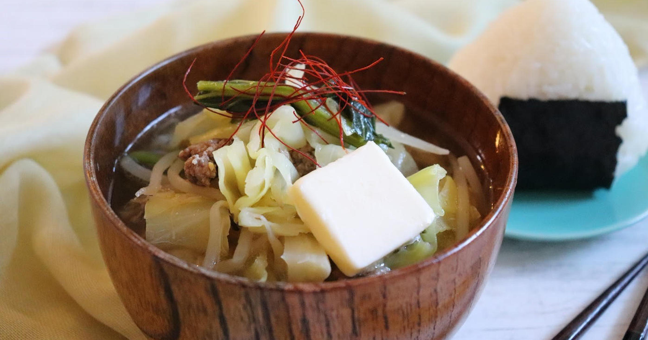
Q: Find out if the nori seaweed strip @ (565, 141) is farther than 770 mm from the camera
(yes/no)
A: no
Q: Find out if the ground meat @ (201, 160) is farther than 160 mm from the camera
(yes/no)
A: yes
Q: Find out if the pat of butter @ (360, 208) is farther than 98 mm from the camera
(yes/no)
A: yes
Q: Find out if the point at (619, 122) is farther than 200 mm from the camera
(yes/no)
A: yes
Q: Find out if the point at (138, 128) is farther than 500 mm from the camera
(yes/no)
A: no
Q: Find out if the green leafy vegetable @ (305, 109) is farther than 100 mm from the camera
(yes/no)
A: yes
